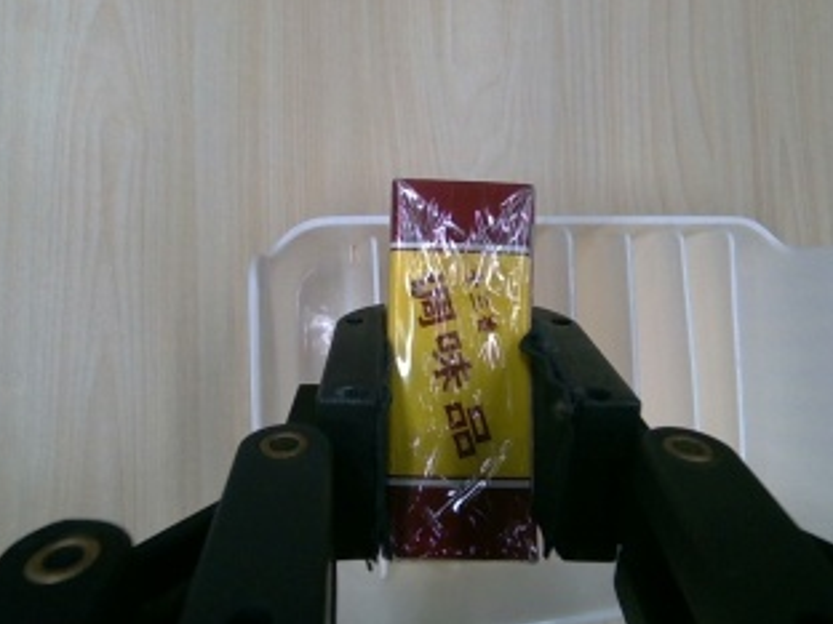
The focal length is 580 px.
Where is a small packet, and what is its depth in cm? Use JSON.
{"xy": [460, 294], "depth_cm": 9.2}
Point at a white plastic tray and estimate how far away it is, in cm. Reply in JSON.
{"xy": [735, 321], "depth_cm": 29.1}
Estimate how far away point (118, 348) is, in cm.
24.9
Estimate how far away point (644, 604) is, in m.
0.065
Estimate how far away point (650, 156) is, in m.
0.305
